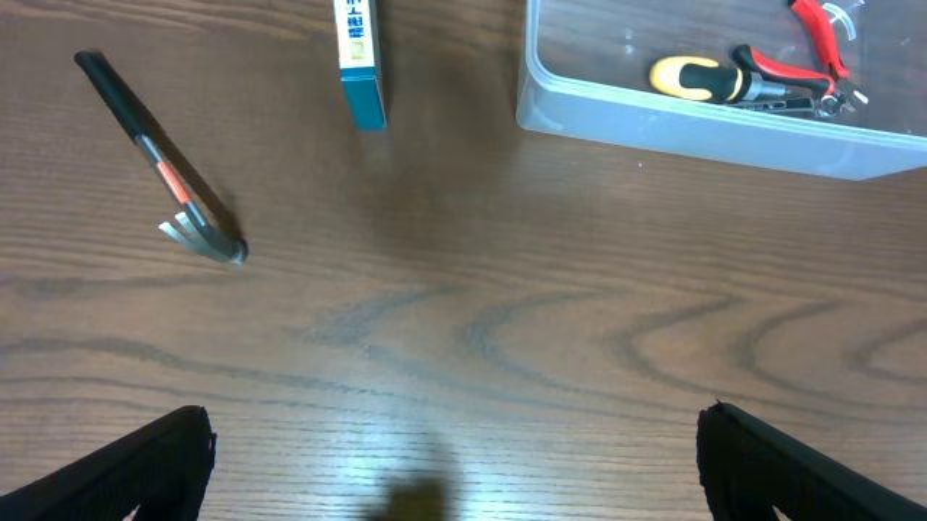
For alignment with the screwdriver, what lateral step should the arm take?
Close to 6.5 inches right.

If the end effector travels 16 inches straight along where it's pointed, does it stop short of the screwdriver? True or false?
false

